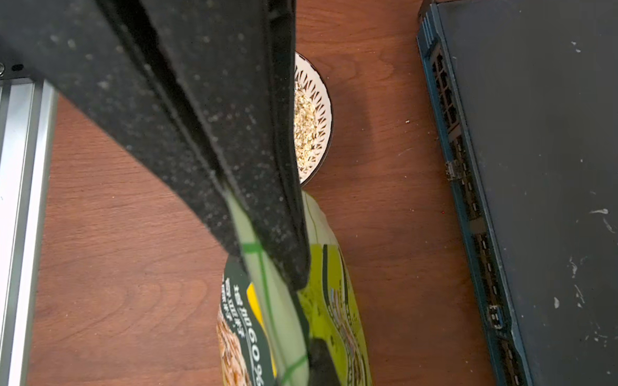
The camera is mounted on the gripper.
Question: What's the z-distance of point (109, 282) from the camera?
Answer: About 11.1 inches

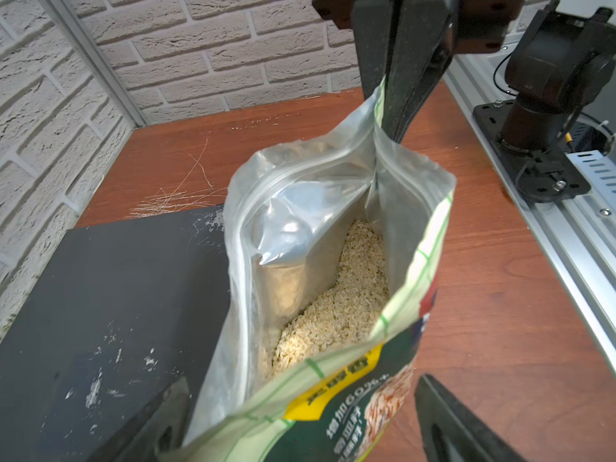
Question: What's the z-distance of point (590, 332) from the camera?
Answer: About 9.6 inches

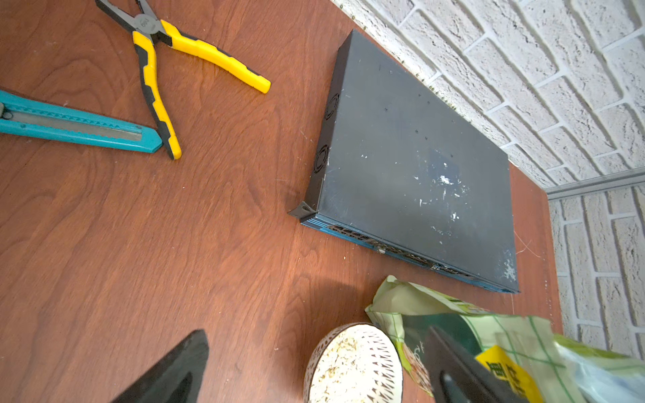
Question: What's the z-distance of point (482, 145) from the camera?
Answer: About 18.3 inches

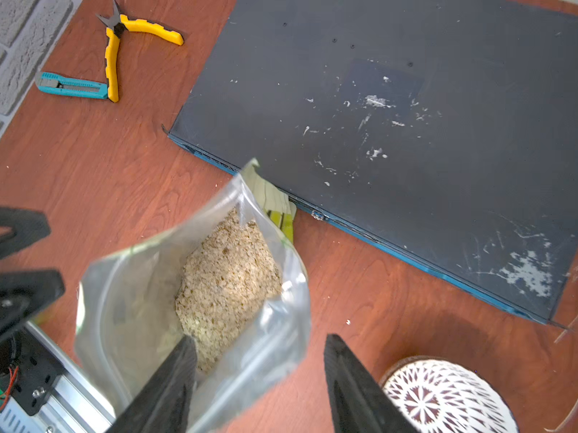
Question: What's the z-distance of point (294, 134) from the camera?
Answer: About 11.7 inches

